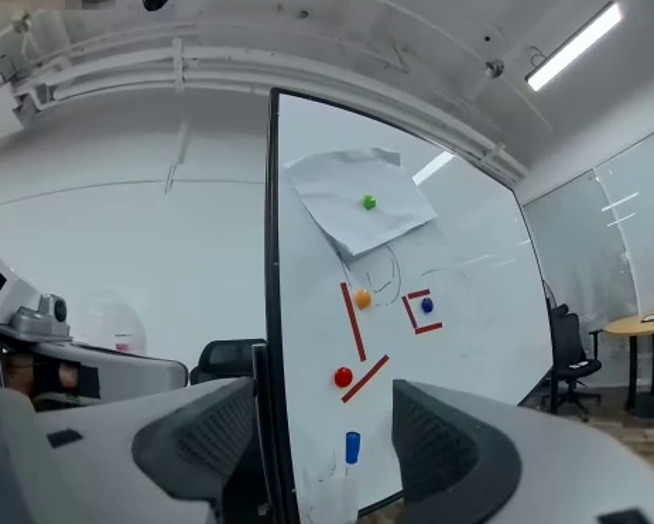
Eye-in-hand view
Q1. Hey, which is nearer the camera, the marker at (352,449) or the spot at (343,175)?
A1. Of the marker at (352,449) and the spot at (343,175), the one in front from the camera's view is the marker at (352,449).

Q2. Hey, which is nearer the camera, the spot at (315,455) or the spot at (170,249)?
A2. Of the spot at (315,455) and the spot at (170,249), the one in front from the camera's view is the spot at (315,455).

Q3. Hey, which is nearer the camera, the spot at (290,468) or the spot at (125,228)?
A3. Of the spot at (290,468) and the spot at (125,228), the one in front from the camera's view is the spot at (290,468).

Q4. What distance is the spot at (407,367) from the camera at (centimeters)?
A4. Measured from the camera, the spot at (407,367) is 34.2cm away.

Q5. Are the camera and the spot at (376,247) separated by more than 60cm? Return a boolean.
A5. false

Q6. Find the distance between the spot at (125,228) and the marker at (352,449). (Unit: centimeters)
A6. Measured in 3D, the distance from the spot at (125,228) to the marker at (352,449) is 158.7cm.

